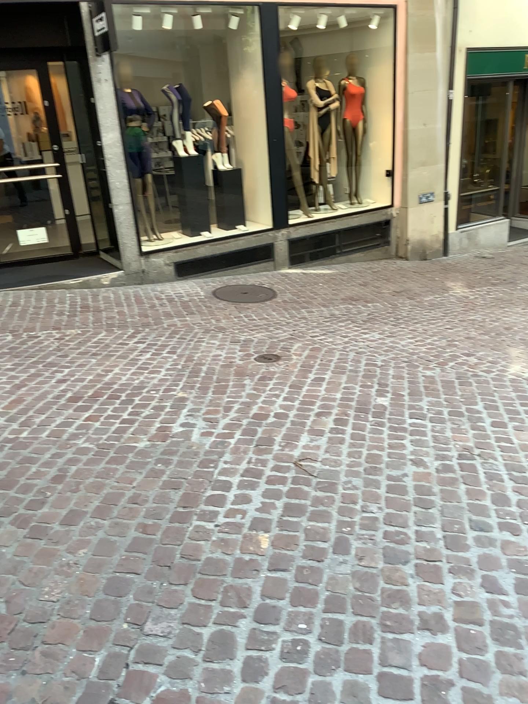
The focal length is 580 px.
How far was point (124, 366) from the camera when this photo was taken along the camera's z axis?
4055 millimetres

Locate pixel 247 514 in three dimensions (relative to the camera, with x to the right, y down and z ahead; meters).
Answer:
(-0.07, 0.66, 2.36)

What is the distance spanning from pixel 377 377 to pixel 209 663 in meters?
2.39

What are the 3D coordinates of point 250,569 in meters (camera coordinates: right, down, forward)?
(-0.05, 0.78, 2.07)

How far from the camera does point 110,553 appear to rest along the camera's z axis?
7.11 feet

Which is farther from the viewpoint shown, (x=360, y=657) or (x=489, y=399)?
(x=489, y=399)

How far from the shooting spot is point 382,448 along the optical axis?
9.41 feet

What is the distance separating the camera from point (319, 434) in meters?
3.02

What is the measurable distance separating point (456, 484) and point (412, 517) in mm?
346

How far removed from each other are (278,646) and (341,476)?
97cm

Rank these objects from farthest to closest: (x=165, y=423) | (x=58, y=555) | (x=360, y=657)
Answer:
(x=165, y=423)
(x=58, y=555)
(x=360, y=657)

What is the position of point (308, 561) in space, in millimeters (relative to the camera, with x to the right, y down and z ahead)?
(154, 756, 2094)

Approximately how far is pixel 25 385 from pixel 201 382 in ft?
3.68

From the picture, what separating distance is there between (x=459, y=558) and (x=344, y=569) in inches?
16.7

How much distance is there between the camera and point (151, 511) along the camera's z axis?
239cm

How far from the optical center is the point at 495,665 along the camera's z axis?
1683 mm

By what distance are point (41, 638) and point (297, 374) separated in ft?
7.73

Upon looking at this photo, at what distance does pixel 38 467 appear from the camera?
8.88 ft

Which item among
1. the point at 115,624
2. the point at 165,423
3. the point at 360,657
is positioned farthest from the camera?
the point at 165,423

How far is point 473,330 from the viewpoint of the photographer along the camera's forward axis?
16.0 ft

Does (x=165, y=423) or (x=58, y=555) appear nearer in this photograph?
(x=58, y=555)

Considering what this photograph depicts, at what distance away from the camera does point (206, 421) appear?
3.18 metres
